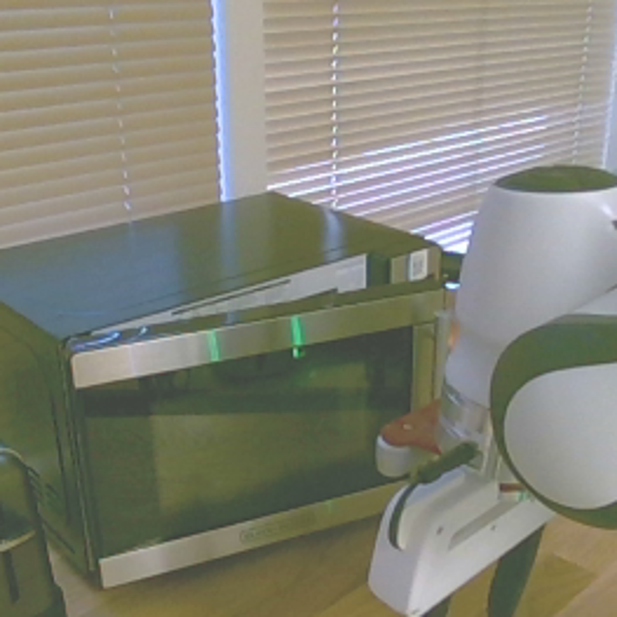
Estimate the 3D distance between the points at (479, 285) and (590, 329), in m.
0.120
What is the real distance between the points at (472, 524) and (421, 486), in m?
0.060
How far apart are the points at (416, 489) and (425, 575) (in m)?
0.053
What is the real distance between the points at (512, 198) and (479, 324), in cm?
7.2
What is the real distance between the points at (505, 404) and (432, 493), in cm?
12.1
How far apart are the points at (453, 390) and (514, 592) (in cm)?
19.8
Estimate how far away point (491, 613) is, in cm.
68.7
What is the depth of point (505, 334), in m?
0.506
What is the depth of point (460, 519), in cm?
53.9
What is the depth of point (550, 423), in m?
0.403
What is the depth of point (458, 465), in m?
0.538
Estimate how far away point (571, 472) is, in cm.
40.2
